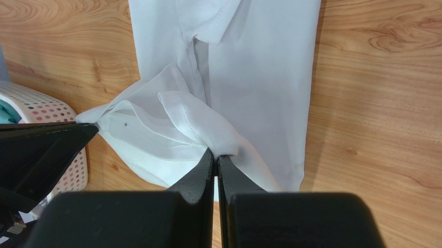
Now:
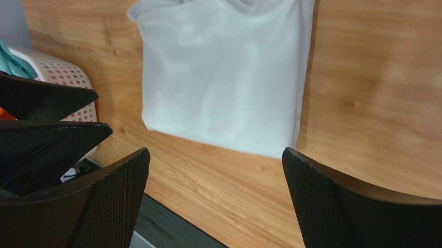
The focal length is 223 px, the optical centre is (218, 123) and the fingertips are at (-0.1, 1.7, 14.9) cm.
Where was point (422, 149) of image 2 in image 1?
[423, 196]
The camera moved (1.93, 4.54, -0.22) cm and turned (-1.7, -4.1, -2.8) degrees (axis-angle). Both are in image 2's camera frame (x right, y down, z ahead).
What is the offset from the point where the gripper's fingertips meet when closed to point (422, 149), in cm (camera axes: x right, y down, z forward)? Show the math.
Match in image 1: (423, 196)
Lens distortion: small
With the camera's turn undone = (423, 196) rotated by (1.7, 4.1, 2.8) degrees = (448, 205)
Disparity in y = 205 − 149 = 56 px
Pixels from centre = 205 − 123 = 82 px
Depth = (focal length × move down − pixels from centre × move ahead) / disparity = (223 × 4.54 − 82 × (-0.22)) / 56 = (1012.42 − (-18.04)) / 56 = 1030.46 / 56 = 18.4 cm
Right of the camera ≈ 17.0 cm
Down from the camera ≈ 2.2 cm
From the fingertips = (right, down, depth) − fingertips = (17.0, 2.2, 18.4) − (-0.1, 1.7, 14.9) = (17.1, 0.5, 3.5) cm
Between the fingers? no
